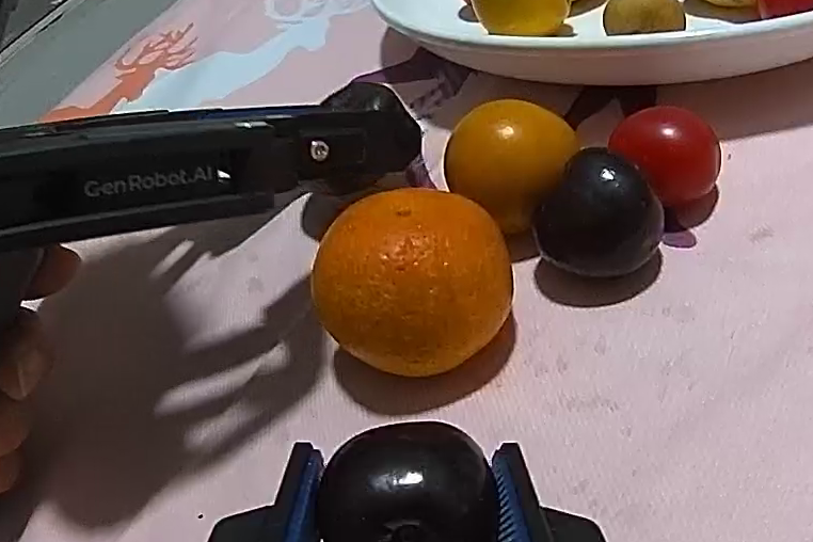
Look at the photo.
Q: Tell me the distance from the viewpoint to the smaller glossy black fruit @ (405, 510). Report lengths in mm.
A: Its depth is about 107 millimeters.
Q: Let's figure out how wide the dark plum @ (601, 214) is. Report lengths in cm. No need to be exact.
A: roughly 3 centimeters
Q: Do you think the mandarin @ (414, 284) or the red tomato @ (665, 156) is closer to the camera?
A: Looks like the mandarin.
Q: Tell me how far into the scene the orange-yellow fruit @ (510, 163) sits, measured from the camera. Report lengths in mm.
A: Roughly 167 millimeters from the viewpoint.
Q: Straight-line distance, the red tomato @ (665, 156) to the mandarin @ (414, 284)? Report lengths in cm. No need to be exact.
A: Straight line: 8 centimeters.
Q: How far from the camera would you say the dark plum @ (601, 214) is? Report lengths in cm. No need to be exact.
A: About 15 centimeters.
